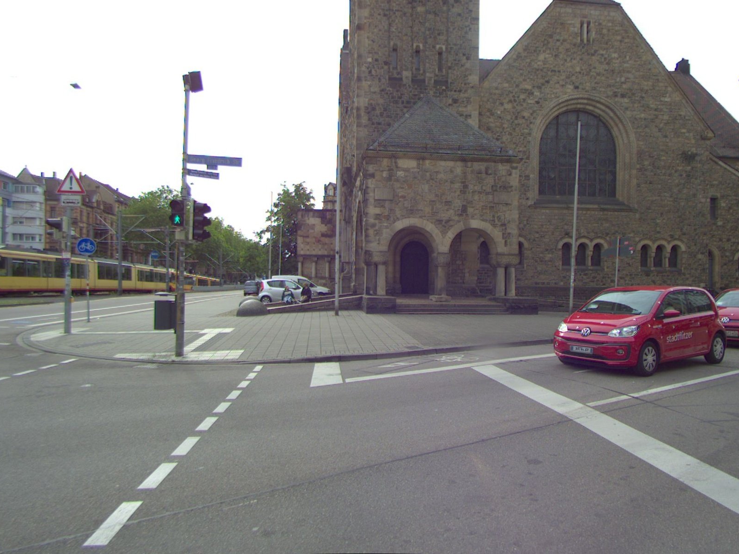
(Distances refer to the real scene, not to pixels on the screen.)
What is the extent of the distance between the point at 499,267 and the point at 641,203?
14866 millimetres

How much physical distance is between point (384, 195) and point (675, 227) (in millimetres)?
21429

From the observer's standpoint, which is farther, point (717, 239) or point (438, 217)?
point (717, 239)

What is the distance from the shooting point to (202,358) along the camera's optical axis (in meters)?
9.24

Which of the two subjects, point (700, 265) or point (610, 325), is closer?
point (610, 325)

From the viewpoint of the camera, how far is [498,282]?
20.7 metres

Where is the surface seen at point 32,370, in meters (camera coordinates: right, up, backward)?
(-5.74, -1.52, -7.74)

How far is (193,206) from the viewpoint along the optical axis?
9.57 m

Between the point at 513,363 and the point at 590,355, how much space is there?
1.35m

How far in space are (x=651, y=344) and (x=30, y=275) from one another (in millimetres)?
41642

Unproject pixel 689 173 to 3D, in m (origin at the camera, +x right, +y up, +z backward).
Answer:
(20.66, 6.44, -29.43)

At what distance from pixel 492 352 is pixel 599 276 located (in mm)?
22330

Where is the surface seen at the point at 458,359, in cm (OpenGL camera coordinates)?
(175, -157, -897)

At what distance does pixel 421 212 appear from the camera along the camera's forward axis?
2014 centimetres

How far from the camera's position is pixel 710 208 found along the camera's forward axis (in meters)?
31.0

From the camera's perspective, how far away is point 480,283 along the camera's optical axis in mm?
27753

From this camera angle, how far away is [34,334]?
40.4 feet

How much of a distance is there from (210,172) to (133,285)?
51.1m

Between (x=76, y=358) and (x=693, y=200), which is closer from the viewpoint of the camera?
(x=76, y=358)

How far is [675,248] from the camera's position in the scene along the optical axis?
29.6 m

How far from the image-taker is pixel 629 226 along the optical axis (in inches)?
1147

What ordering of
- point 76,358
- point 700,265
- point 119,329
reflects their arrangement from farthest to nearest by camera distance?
point 700,265 > point 119,329 > point 76,358

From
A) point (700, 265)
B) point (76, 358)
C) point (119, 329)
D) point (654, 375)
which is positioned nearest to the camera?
point (654, 375)
